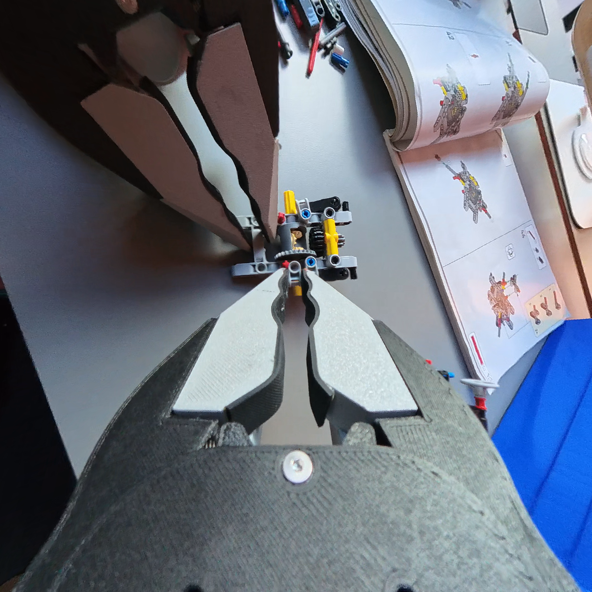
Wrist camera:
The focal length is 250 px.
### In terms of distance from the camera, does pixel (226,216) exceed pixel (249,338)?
Yes.

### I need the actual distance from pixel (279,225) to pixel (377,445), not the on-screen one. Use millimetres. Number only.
137

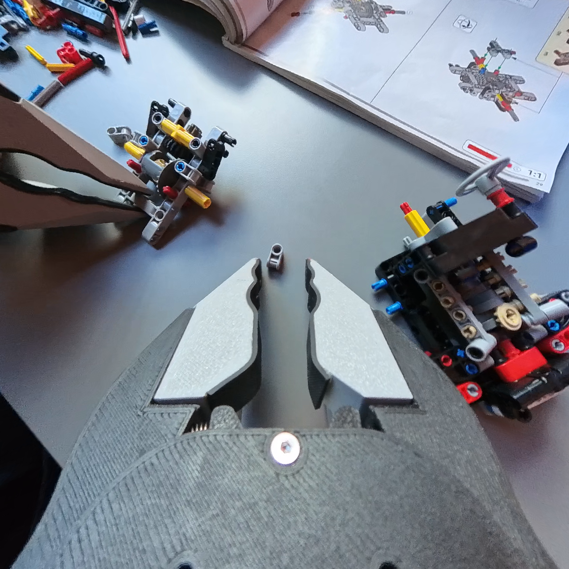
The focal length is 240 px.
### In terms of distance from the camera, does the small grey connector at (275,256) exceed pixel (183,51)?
No.

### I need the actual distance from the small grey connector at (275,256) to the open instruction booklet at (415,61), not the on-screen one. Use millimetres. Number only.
197

